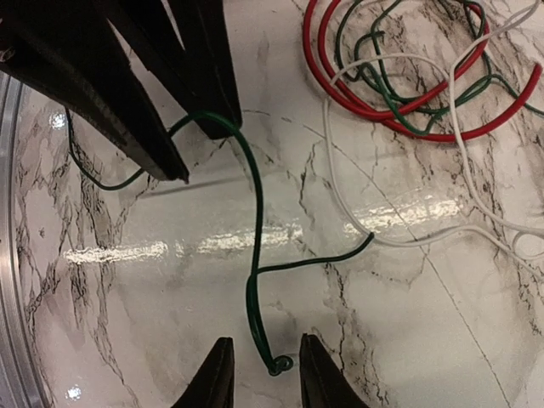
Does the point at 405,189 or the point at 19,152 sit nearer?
the point at 405,189

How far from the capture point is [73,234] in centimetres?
13.9

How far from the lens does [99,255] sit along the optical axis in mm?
134

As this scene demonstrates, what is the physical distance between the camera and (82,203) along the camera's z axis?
140 mm

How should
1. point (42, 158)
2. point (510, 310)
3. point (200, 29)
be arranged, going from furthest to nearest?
1. point (42, 158)
2. point (510, 310)
3. point (200, 29)

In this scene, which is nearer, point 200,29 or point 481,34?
point 200,29

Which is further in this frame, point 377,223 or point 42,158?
point 42,158

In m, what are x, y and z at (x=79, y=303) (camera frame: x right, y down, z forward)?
(-0.104, 0.057, 0.135)

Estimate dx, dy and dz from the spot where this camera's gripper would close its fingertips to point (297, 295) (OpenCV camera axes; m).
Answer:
(0.012, -0.014, 0.020)

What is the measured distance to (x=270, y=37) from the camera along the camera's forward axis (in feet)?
0.418

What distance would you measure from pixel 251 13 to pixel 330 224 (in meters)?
0.114

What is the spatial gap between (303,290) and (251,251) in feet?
0.087

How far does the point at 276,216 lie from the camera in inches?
4.67

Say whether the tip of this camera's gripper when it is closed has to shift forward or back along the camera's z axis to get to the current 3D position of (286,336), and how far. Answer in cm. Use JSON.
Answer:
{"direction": "forward", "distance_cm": 1.9}

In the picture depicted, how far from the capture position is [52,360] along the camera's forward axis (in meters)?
0.137

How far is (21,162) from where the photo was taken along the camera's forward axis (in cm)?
15.7

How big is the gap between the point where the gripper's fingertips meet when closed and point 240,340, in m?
0.027

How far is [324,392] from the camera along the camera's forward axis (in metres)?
0.064

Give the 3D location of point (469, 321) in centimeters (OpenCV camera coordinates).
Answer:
(8.8, 5.1, 9.8)

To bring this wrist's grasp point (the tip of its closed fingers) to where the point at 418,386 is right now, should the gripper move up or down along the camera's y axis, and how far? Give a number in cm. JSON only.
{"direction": "down", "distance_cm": 2.9}

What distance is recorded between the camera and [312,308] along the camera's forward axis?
11.2 cm

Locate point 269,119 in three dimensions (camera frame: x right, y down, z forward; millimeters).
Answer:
(2, -36, 123)

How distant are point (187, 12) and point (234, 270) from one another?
0.316 ft

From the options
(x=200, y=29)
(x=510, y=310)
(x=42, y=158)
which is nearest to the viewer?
(x=200, y=29)

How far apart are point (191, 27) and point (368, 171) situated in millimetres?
85

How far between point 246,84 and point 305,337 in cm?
11.0

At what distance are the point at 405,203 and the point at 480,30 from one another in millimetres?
92
